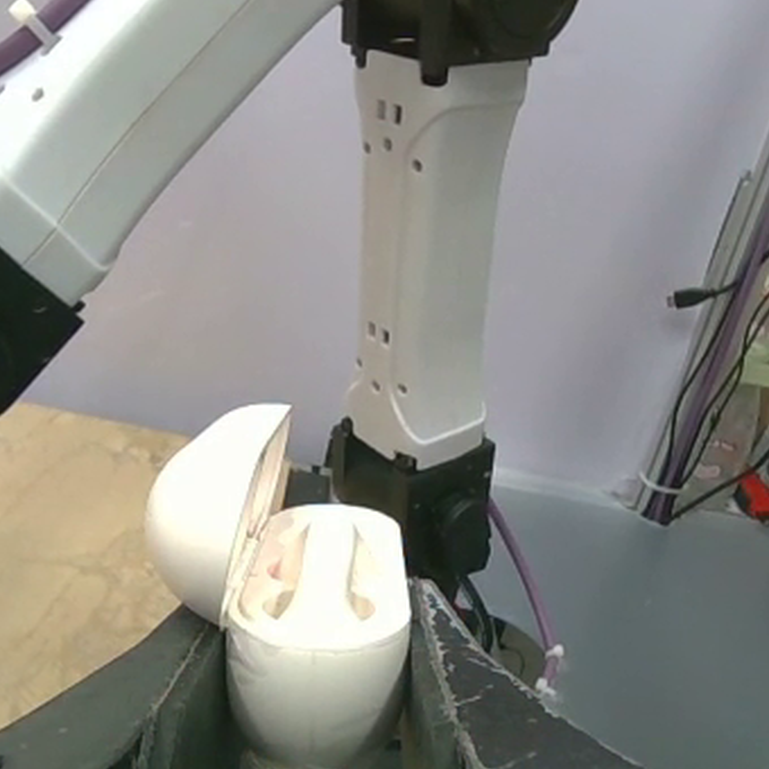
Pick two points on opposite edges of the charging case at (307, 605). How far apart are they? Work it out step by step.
Actual size ≈ 5.2 cm
Edge pixels: (212, 425), (380, 743)
Size in pixels = √((380 - 212)² + (743 - 425)²) = 360 px
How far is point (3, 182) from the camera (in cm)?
26.1
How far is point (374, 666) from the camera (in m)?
0.109
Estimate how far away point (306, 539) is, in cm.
13.1
